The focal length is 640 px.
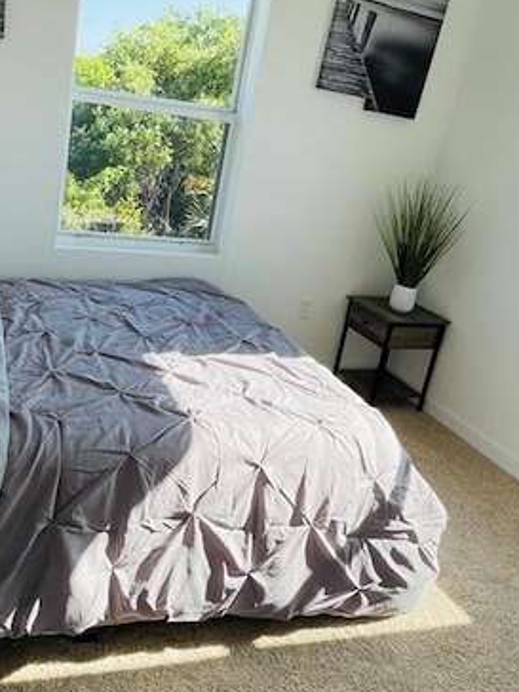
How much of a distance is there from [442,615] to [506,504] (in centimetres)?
86

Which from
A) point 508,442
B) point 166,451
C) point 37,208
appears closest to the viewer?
point 166,451

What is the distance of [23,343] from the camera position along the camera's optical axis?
2.03m

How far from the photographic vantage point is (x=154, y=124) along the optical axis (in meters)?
2.89

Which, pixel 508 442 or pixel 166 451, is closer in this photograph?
pixel 166 451

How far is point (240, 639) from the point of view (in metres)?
1.86

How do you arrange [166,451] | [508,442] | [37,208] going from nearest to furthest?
1. [166,451]
2. [37,208]
3. [508,442]

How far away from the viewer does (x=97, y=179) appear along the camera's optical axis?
2853mm

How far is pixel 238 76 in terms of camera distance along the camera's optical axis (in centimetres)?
299

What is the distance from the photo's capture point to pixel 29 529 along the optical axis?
148 cm

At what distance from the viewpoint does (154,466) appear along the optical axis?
1603mm

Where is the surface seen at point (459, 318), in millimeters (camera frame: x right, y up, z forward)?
(967, 157, 3410)

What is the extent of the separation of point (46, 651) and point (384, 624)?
3.32ft

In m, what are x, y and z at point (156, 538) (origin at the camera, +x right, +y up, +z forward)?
(-0.27, -0.48, 1.61)

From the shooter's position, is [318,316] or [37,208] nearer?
[37,208]

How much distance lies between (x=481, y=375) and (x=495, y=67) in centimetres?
149

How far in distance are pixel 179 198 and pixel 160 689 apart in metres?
2.16

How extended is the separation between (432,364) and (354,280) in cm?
60

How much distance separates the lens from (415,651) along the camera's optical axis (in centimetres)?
199

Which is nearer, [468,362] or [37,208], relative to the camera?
[37,208]

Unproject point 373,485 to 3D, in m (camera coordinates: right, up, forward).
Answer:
(0.30, -0.39, 1.89)

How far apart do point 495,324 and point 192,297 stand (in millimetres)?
1465

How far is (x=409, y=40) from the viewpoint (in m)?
3.17
